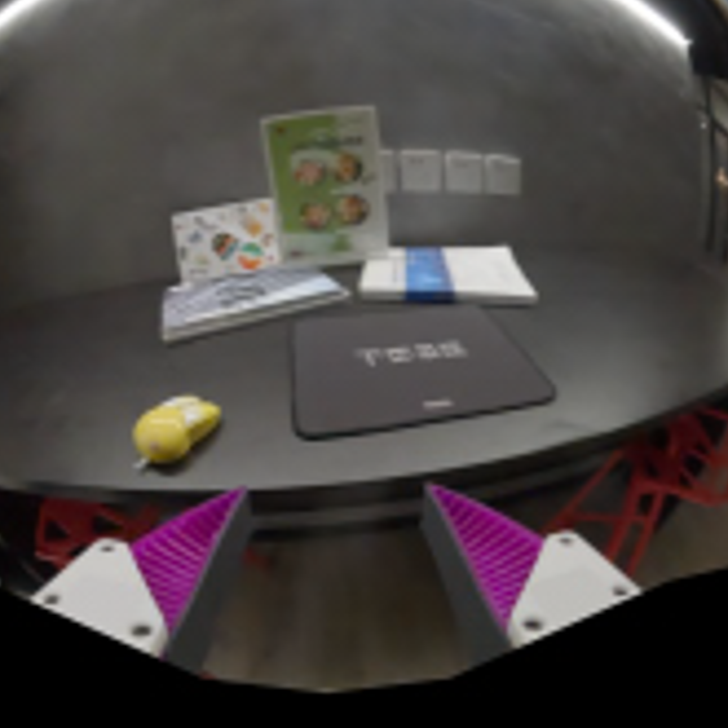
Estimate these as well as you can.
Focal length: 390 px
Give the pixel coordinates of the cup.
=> not in frame
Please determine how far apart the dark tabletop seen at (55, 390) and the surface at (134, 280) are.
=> roughly 43.7 centimetres
